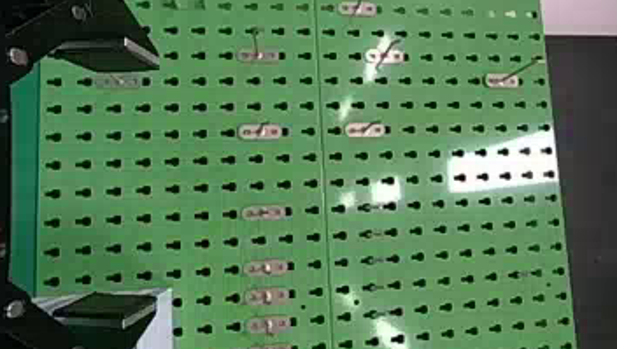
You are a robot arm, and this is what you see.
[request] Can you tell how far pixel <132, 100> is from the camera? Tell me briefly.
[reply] About 70.3 cm.
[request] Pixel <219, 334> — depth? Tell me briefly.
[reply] 67.1 cm from the camera.
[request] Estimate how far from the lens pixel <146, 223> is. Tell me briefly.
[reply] I'd say 68.0 cm.
